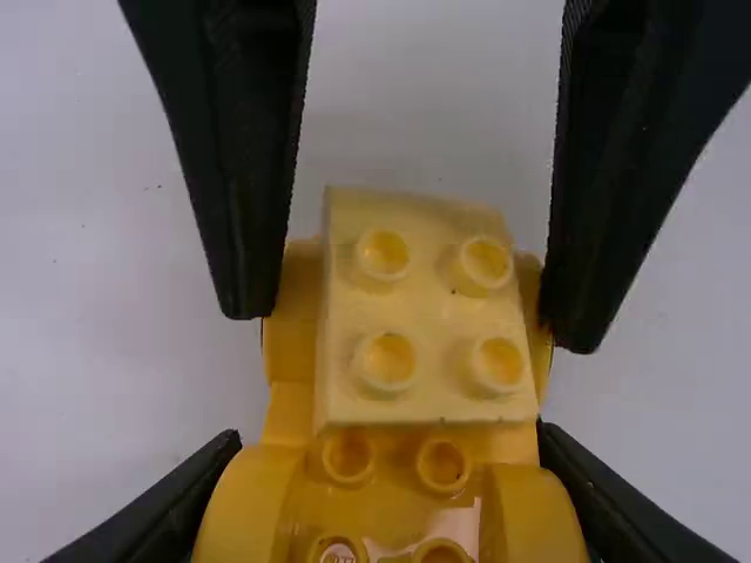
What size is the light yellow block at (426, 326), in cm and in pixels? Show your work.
Real size ≈ 4.0 cm
Endpoints: (426, 197), (426, 422)
Size in pixels = 422 − 197 = 225 px
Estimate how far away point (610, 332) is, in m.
0.12
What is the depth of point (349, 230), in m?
0.08
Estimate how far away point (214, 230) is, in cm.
7.4
